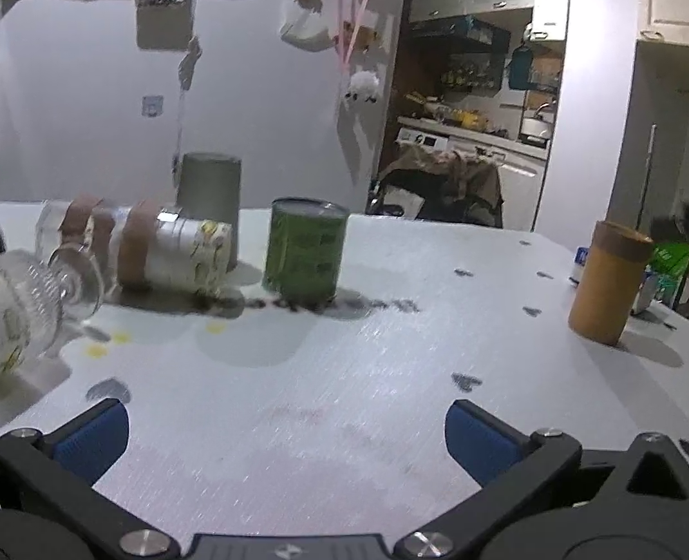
Point (369, 501) from point (476, 96), distance?
Options: 3524 millimetres | 6888 millimetres | 922 millimetres | 1802 millimetres
3524 millimetres

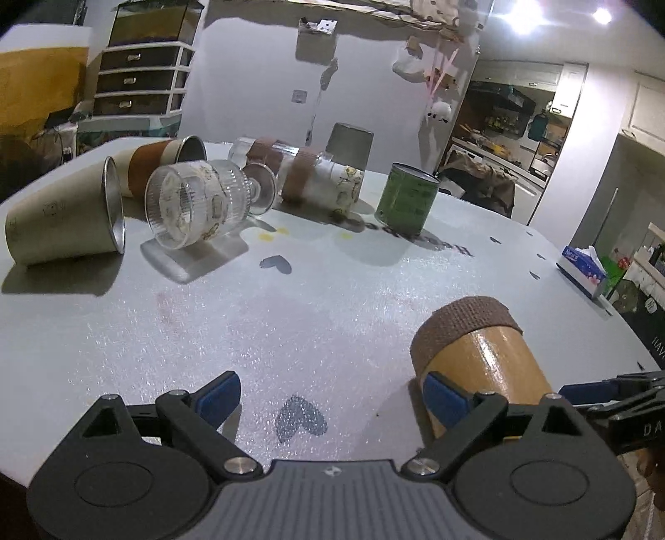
Point (95, 386) from point (456, 288), distance?
Options: 3435 millimetres | 1601 millimetres | 348 millimetres | 746 millimetres
348 millimetres

